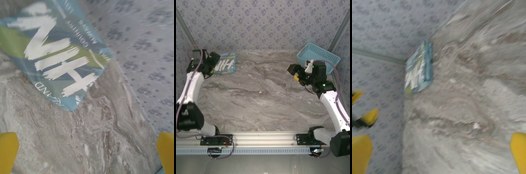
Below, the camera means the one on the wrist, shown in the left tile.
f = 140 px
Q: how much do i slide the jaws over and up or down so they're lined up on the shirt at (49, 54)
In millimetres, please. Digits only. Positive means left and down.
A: +76, -8
